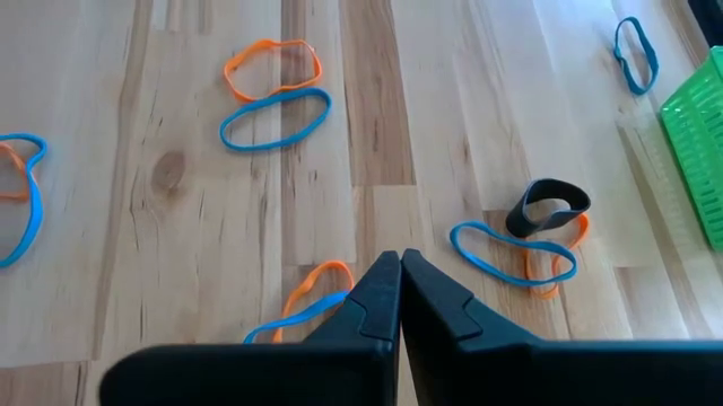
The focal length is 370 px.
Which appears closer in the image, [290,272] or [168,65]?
[290,272]

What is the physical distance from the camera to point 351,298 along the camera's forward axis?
2.83 inches

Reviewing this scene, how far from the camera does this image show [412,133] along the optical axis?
0.843 feet

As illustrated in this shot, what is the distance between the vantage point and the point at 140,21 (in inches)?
9.72

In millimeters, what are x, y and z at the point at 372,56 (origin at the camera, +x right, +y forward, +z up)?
(3, 274, 109)

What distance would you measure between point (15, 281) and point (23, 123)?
0.303ft

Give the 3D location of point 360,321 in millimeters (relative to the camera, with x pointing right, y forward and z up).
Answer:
(-1, 63, -20)

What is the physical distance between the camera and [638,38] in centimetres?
33.9

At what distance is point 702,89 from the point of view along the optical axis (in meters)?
0.269

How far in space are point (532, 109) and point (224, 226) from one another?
0.788 feet

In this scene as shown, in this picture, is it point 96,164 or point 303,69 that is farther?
point 303,69

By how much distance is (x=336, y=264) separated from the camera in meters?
0.213

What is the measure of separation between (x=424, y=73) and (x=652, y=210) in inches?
7.91

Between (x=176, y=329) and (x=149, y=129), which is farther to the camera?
(x=149, y=129)

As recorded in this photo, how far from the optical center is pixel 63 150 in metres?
0.209

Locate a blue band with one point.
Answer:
[312,311]

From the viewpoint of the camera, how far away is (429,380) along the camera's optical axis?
0.072 metres

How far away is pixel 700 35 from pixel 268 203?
44.1 cm
